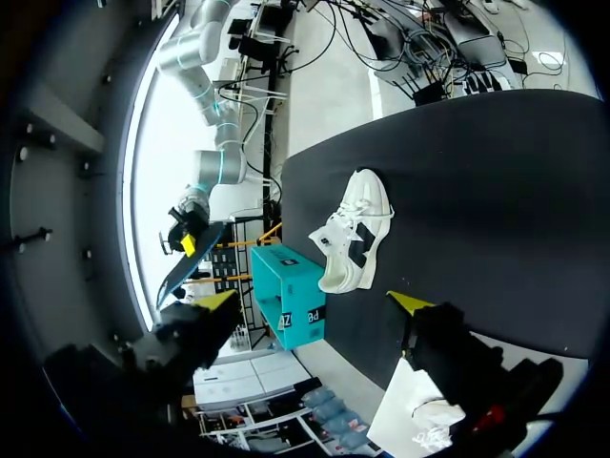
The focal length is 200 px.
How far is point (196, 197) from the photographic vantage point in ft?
1.542

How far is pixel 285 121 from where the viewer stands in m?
2.775

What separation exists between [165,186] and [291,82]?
2.563 meters

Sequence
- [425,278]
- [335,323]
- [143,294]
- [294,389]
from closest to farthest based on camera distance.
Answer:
[425,278] < [335,323] < [294,389] < [143,294]

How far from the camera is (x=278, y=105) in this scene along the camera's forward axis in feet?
9.865

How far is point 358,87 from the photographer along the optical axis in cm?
139.4

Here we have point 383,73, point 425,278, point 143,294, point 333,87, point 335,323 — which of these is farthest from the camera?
point 143,294

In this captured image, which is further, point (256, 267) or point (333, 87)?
point (333, 87)

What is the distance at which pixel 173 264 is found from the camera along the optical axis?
274.1cm

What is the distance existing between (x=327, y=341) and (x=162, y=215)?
10.308 feet

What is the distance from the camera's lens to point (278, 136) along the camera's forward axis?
3.014 metres

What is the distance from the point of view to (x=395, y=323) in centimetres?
8.6

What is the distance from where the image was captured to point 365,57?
2.729 feet

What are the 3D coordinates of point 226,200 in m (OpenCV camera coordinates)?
(-1.359, -0.381, 3.071)

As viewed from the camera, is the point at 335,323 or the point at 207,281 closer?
the point at 335,323

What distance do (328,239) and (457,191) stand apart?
0.255m

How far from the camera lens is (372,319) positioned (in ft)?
1.497

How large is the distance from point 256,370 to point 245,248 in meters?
2.117

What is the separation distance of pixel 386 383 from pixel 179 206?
0.702 m

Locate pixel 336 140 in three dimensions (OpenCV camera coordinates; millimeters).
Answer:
(79, -243, 546)

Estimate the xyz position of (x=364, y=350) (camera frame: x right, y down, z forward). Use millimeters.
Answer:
(157, 361, 476)

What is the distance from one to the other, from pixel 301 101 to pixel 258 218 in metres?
1.941
